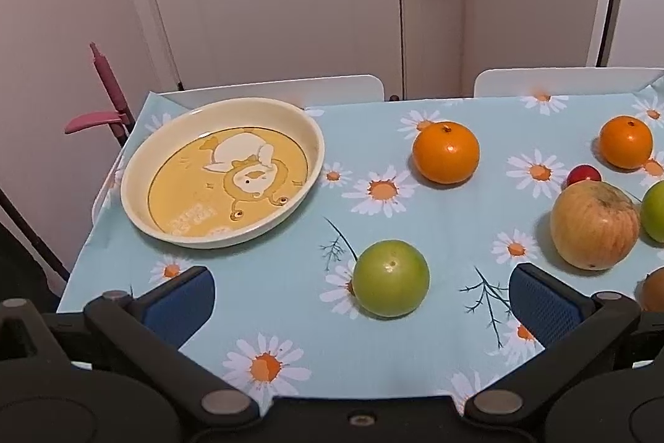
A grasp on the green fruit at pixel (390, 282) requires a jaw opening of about 52 mm.
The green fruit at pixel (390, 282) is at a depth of 297 mm.
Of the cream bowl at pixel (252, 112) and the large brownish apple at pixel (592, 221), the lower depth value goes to the large brownish apple.
